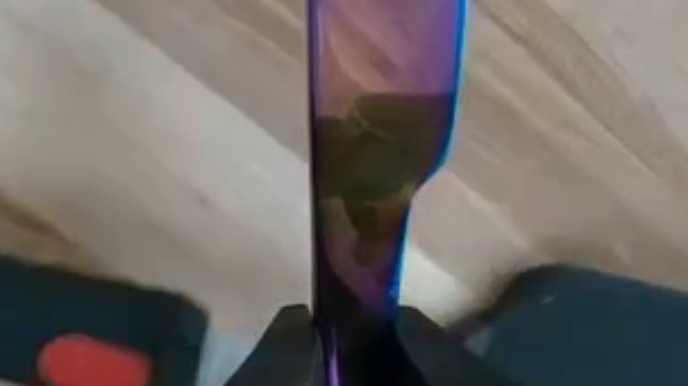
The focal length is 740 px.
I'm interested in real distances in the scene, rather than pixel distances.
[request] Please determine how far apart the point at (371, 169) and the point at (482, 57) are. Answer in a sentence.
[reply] The estimated distance from the point at (482, 57) to the point at (371, 169) is 6.8 cm.
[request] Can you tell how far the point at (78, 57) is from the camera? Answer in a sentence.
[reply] Looking through the camera, the point at (78, 57) is about 13.9 cm away.
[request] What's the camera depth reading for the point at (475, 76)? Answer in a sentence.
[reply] In camera coordinates, the point at (475, 76) has a depth of 15.0 cm.
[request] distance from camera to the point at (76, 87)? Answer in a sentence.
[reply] The camera sees the point at (76, 87) at a depth of 14.0 cm.
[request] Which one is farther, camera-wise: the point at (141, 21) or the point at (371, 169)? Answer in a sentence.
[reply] Ranking the point at (141, 21) and the point at (371, 169) by depth, the farther comes out as the point at (141, 21).
